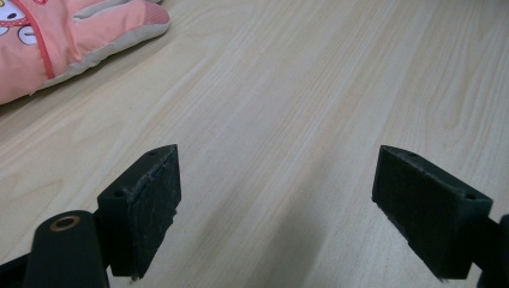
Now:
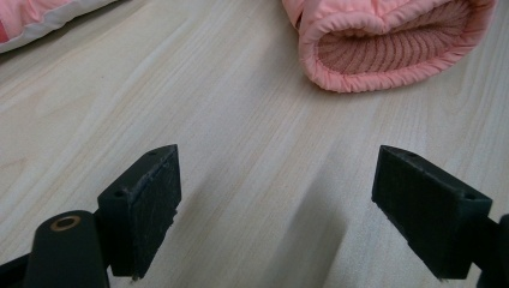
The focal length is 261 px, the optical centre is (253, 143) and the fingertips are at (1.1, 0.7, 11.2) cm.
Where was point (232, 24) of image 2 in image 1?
[245, 61]
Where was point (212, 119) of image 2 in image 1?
[225, 147]
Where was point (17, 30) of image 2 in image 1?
[62, 69]
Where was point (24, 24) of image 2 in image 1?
[69, 64]
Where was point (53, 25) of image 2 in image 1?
[91, 63]
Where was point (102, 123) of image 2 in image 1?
[128, 149]
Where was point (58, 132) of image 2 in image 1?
[90, 156]
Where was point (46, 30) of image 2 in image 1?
[84, 68]
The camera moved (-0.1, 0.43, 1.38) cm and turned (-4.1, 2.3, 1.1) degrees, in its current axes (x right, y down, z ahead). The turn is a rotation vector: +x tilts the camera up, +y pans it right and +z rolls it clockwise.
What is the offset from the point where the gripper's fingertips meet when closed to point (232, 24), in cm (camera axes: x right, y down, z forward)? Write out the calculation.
Same point in image 1: (245, 61)
Lens distortion: small
With the camera's turn undone = (245, 61) rotated by (4.1, -2.3, -1.1) degrees = (232, 40)
Disparity in y = 40 - 24 = 16 px
Pixels from centre = 40 - 143 = -103 px
Depth = (focal length * move down - pixels from centre * move ahead) / disparity = (261 * 0.43 - (-103) * 1.38) / 16 = (112.23 - (-142.14)) / 16 = 254.37 / 16 = 15.9 cm
Right of the camera = (x - centre x) * depth / focal length = (232 - 253) * 15.9 / 261 = -1.3 cm
Down from the camera = (y - centre y) * depth / focal length = (24 - 143) * 15.9 / 261 = -7.2 cm
Offset = (right, down, depth) - fingertips = (-1.3, -7.2, 15.9) - (1.1, 0.7, 11.2) = (-2.4, -7.9, 4.7) cm
If I closed now, would that point be between the fingertips? no
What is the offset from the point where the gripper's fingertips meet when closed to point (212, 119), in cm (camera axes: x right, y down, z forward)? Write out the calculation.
Same point in image 1: (225, 147)
Lens distortion: small
With the camera's turn undone = (225, 147) rotated by (4.1, -2.3, -1.1) degrees = (214, 129)
Disparity in y = 129 - 119 = 10 px
Pixels from centre = 129 - 143 = -14 px
Depth = (focal length * move down - pixels from centre * move ahead) / disparity = (261 * 0.43 - (-14) * 1.38) / 10 = (112.23 - (-19.32)) / 10 = 131.55 / 10 = 13.2 cm
Right of the camera = (x - centre x) * depth / focal length = (212 - 253) * 13.2 / 261 = -2.1 cm
Down from the camera = (y - centre y) * depth / focal length = (119 - 143) * 13.2 / 261 = -1.2 cm
Offset = (right, down, depth) - fingertips = (-2.1, -1.2, 13.2) - (1.1, 0.7, 11.2) = (-3.2, -1.9, 2.0) cm
If I closed now, would that point be between the fingertips? no
